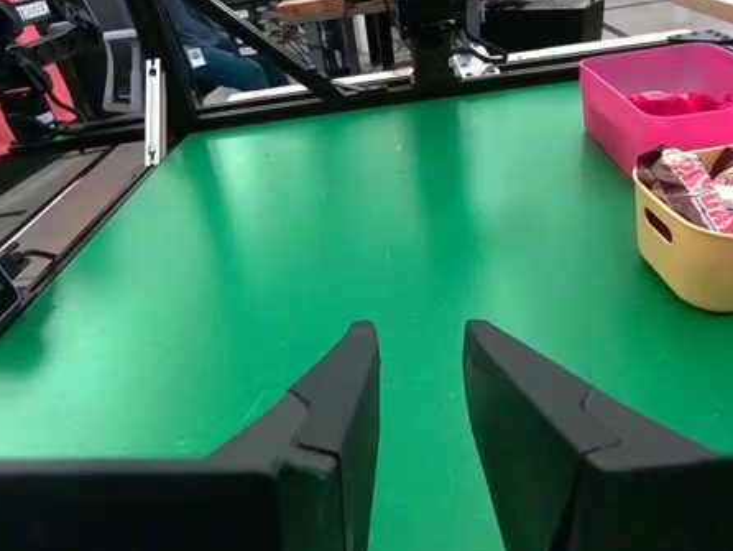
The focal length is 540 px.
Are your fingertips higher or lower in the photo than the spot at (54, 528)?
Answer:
Higher.
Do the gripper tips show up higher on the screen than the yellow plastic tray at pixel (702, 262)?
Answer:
No.
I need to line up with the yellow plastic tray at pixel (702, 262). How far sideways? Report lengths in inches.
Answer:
6.7 in right.
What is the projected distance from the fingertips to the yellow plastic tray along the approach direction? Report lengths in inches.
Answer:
Approx. 6.8 in.
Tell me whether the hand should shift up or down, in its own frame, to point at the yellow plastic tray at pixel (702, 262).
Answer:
Down.
